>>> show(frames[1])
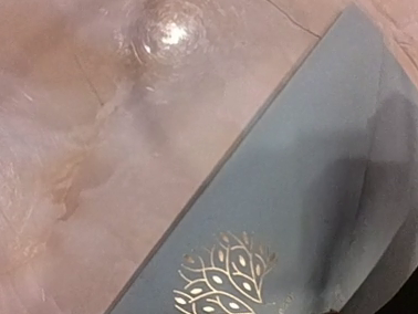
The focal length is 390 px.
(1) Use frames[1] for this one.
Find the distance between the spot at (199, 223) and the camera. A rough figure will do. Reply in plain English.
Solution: Depth: 100 millimetres.
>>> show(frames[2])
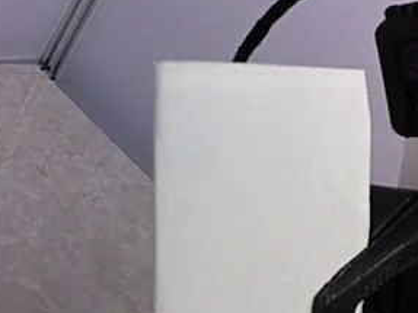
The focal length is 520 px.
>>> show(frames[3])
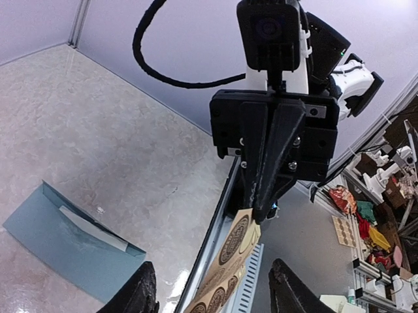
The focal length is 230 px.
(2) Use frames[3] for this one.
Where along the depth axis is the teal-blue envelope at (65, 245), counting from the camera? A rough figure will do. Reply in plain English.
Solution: The depth is 287 millimetres.
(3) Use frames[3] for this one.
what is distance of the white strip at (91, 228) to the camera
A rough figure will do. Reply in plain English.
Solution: I'd estimate 325 millimetres.
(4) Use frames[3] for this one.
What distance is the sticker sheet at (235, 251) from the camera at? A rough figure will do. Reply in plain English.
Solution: Roughly 104 millimetres.
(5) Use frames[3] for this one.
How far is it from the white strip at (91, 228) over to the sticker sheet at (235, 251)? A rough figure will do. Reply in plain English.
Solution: My estimate is 308 millimetres.
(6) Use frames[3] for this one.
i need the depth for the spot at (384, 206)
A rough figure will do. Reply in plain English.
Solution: 2614 millimetres from the camera.
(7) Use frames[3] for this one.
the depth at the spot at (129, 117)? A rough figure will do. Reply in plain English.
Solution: The spot at (129, 117) sits about 553 millimetres away.
